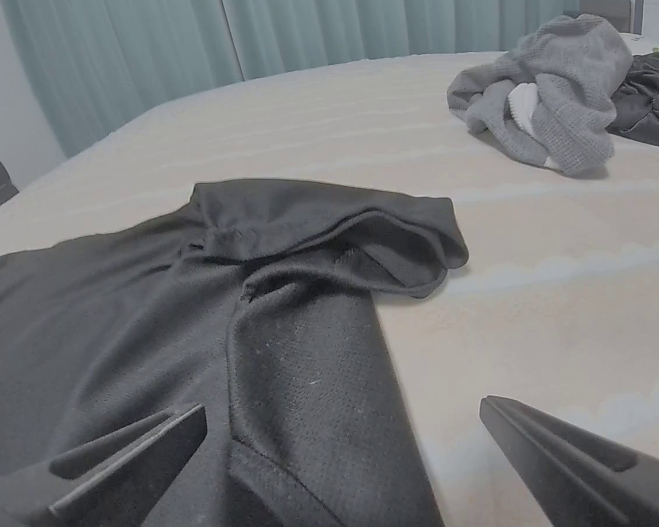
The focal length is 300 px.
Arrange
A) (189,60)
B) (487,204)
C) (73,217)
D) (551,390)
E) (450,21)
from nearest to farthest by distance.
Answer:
(551,390) → (487,204) → (73,217) → (450,21) → (189,60)

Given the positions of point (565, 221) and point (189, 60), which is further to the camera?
point (189, 60)

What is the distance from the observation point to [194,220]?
18.5 cm

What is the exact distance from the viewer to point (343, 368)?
0.372 feet

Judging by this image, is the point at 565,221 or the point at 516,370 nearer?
the point at 516,370

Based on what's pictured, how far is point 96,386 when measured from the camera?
0.347 ft

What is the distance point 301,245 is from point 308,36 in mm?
1392

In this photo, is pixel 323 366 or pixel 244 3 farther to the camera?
pixel 244 3

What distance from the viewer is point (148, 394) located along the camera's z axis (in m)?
0.113

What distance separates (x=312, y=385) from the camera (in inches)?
4.35

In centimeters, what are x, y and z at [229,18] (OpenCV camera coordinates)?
(-45.9, -110.5, 109.3)

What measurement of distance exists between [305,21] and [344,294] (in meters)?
1.415

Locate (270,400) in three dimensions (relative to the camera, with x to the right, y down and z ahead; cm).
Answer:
(-2.3, 5.2, 10.8)

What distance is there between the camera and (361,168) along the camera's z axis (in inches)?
9.64

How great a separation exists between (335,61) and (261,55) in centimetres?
34.7

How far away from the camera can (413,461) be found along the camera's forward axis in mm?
85

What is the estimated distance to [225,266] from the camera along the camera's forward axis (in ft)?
0.529

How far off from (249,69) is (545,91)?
1.426 meters

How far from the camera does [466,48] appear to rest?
41.45 inches

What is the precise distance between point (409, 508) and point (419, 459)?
0.052 feet

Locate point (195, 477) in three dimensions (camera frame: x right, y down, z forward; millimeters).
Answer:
(-49, 78, 91)

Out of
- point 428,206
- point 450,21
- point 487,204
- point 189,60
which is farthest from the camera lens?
point 189,60

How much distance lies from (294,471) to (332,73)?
900 millimetres
